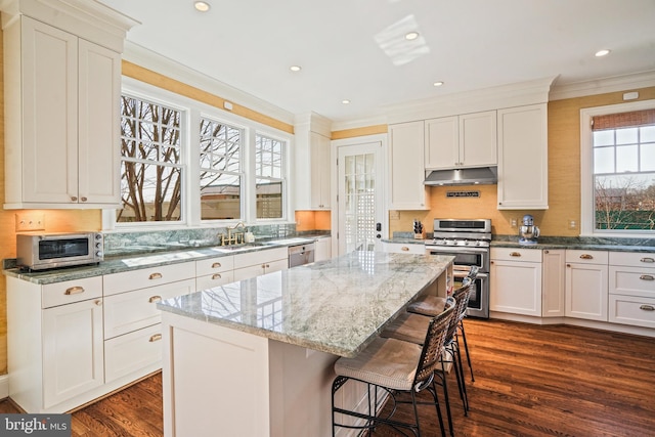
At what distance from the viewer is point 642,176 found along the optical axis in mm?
3805

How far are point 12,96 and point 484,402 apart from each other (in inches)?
155

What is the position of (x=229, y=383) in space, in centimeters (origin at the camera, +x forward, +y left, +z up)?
(134, 41, -68)

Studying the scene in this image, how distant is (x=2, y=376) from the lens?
2340mm

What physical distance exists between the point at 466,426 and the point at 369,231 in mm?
3529

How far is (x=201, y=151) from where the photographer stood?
3.89 meters

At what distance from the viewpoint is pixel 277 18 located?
2574 mm

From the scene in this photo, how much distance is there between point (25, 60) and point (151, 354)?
2.31 metres

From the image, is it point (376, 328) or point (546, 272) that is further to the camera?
point (546, 272)

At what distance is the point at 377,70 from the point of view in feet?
11.6

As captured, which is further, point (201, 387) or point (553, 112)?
point (553, 112)

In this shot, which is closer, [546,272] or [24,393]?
[24,393]

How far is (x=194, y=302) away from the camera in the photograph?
1535mm

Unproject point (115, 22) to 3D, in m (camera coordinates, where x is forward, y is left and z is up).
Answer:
(2.53, 1.66, 1.53)

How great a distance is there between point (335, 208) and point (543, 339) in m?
3.42

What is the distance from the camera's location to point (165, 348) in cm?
153

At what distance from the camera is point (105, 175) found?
2623 mm

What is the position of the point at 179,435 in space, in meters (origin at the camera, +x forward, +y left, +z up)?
(1.51, 0.69, -1.01)

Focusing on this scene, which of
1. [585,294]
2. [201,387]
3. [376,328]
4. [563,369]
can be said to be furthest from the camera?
[585,294]

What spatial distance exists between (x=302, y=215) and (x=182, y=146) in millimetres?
2418

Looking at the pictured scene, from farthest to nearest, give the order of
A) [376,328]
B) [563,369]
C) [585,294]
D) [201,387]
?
[585,294], [563,369], [201,387], [376,328]

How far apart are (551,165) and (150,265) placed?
4.68 meters

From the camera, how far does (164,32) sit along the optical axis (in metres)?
2.74
